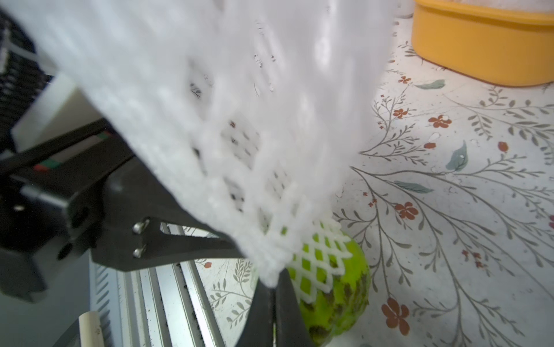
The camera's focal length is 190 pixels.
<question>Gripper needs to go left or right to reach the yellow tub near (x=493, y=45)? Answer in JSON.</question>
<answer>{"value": "right"}</answer>
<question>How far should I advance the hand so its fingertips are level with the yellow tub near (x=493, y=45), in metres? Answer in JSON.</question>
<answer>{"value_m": 0.132}</answer>
